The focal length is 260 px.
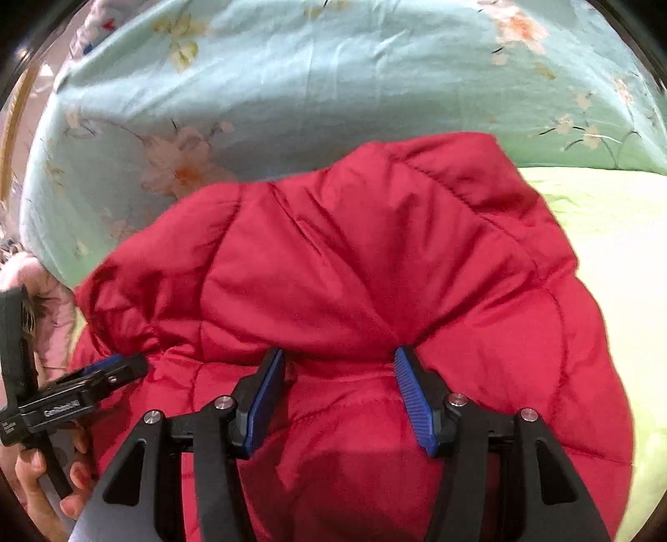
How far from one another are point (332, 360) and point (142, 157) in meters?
0.22

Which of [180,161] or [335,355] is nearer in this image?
[335,355]

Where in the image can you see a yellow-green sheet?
[617, 250]

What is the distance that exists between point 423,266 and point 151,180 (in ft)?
0.75

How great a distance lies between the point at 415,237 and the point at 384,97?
0.09 meters

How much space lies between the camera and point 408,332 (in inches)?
4.55

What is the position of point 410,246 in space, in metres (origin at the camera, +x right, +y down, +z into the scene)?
(0.033, -0.018, 0.111)

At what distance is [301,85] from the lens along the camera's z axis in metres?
0.12

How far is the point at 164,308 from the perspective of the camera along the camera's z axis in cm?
11.2

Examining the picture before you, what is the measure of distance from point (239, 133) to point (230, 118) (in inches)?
0.52

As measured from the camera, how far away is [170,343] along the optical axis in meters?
0.12

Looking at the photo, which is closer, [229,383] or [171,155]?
[229,383]

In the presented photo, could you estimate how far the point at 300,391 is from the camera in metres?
0.11

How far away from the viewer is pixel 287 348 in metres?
0.11

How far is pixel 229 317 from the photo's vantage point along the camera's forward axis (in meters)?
0.11

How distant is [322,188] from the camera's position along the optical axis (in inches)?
4.64

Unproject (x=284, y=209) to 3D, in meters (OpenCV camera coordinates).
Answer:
(-0.025, -0.036, 0.116)
